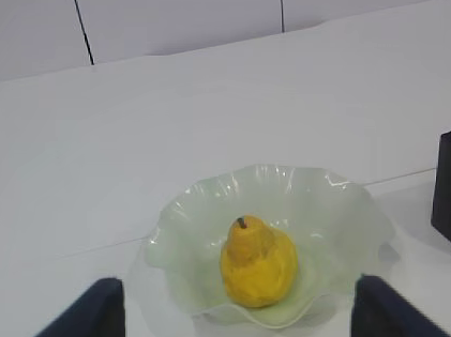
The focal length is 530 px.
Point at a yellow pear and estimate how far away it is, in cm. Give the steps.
Position in the image: (259, 262)
Endpoints: (222, 250), (293, 279)
Size in the image = sqrt((293 - 222)^2 + (279 - 250)^2) = 77 px
True size: about 6.5 cm
Depth = focal length * true size / size in the image = 530 * 6.5 / 77 = 44.7 cm
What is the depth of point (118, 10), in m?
1.024
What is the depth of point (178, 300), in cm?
42.5
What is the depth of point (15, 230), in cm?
61.3
